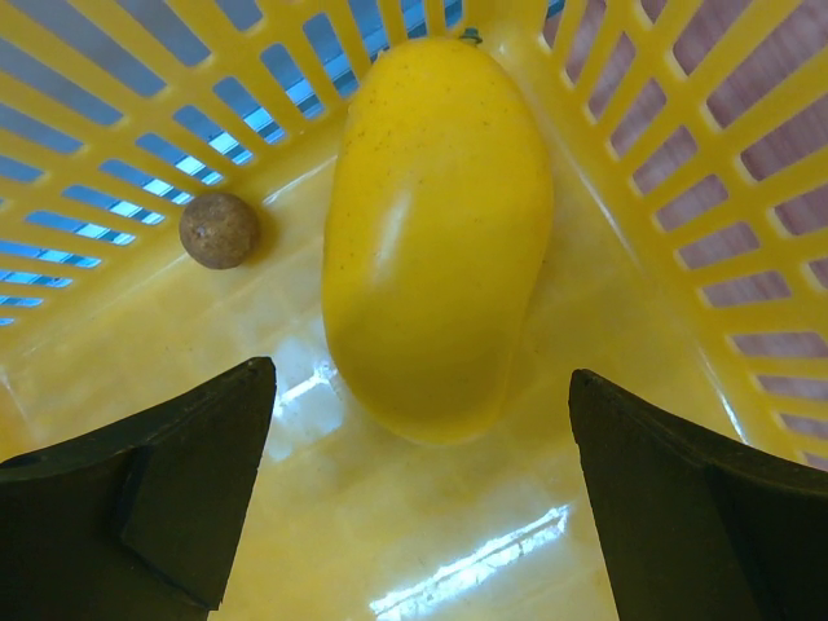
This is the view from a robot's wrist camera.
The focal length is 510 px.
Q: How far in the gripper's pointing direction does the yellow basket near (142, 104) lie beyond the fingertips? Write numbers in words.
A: Five centimetres
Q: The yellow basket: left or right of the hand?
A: Left
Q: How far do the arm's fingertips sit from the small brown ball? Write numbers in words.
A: Nine centimetres
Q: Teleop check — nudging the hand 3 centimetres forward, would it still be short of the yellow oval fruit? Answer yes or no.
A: No
